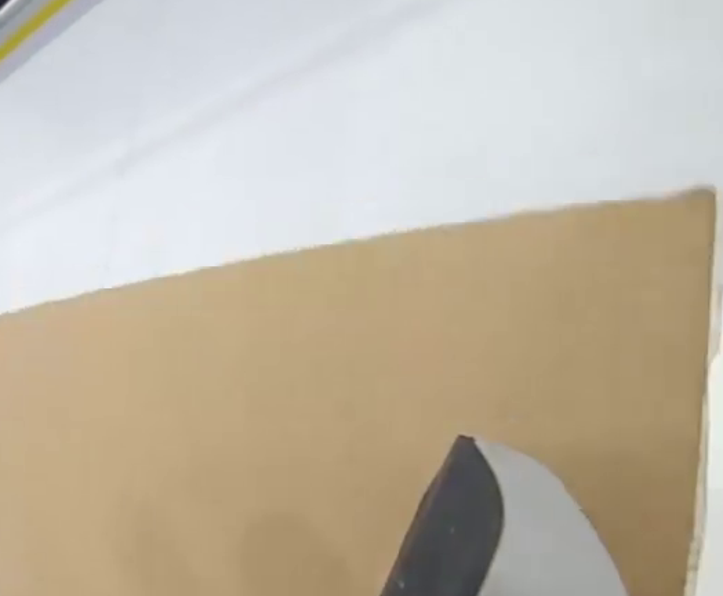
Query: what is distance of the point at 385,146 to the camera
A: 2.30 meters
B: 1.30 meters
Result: B
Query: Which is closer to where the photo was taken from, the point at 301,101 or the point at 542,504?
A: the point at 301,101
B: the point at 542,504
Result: B
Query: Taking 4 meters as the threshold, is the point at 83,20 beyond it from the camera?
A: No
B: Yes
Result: A
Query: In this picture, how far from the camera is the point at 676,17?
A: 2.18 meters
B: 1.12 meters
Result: B
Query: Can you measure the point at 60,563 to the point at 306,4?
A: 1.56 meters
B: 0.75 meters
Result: A
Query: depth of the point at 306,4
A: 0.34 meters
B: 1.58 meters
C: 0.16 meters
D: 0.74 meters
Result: B
